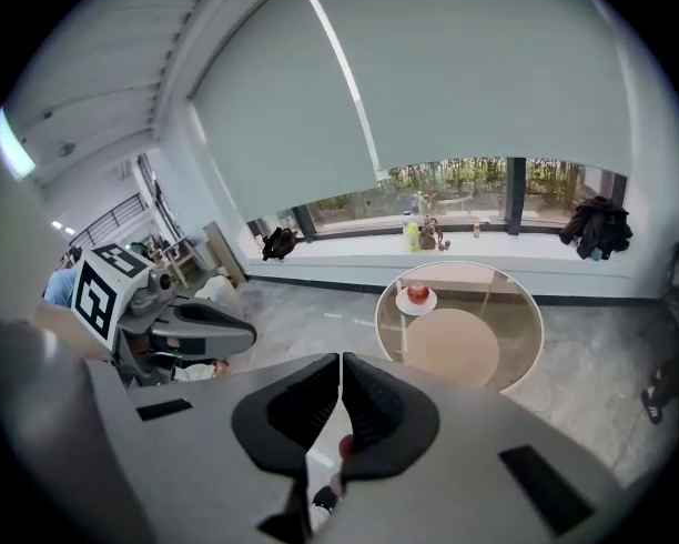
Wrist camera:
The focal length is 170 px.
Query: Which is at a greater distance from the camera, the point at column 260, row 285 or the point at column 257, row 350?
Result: point at column 260, row 285
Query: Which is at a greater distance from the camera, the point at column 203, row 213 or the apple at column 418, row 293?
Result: point at column 203, row 213
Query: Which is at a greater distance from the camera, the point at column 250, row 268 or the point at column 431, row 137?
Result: point at column 250, row 268
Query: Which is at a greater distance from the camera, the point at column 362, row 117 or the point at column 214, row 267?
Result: point at column 214, row 267
